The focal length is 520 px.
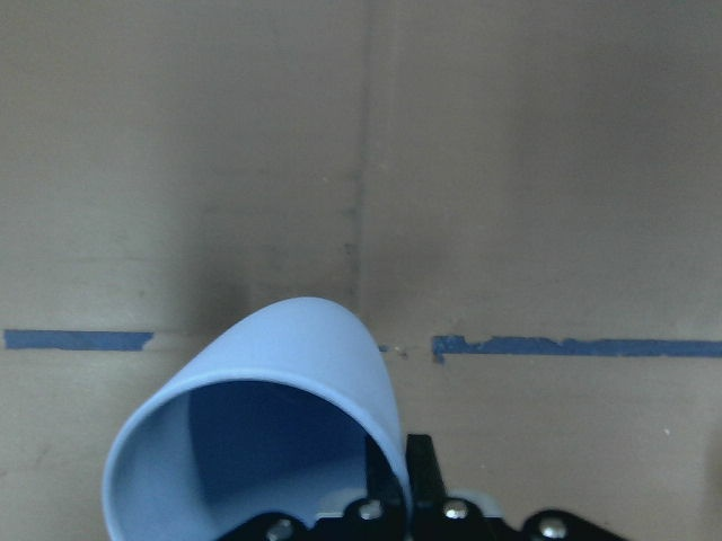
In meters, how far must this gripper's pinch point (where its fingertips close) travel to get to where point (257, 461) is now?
0.057

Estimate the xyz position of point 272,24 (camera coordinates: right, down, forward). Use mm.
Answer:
(-47, -123, 261)

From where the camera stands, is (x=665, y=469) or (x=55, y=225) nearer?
(x=55, y=225)

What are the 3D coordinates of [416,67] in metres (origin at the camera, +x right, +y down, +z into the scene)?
(0.026, -0.105, 0.271)

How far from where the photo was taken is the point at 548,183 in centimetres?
28.5

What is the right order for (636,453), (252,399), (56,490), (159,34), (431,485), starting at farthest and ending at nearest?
(636,453), (56,490), (159,34), (252,399), (431,485)

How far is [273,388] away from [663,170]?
0.241 m

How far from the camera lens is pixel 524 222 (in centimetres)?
28.6

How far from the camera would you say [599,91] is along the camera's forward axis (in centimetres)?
28.2

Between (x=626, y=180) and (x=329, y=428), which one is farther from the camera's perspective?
(x=626, y=180)

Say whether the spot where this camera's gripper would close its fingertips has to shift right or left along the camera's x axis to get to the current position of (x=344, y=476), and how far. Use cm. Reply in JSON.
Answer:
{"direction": "left", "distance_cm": 1.9}

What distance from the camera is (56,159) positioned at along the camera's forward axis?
259mm

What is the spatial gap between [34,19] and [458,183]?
0.737 ft

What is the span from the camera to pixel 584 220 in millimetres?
290

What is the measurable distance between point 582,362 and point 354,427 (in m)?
0.159

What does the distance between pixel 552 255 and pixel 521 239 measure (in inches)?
0.79

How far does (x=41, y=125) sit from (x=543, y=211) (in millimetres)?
262

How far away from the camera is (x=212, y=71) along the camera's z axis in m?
0.261

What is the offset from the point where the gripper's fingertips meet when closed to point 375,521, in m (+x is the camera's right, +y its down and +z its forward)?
(-0.010, -0.006, -0.051)

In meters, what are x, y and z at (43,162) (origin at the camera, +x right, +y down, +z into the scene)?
(-0.160, -0.053, 0.258)

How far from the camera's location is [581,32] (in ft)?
0.909

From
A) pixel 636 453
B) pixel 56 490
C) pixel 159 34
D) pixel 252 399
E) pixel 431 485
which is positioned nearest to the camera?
pixel 431 485

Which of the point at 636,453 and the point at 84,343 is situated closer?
the point at 84,343

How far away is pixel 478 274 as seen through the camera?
0.287m

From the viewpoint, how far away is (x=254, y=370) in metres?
0.128

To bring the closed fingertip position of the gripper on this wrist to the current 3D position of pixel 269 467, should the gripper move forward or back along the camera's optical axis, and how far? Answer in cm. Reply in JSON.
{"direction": "forward", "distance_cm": 2.6}

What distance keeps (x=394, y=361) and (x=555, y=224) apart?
117 millimetres
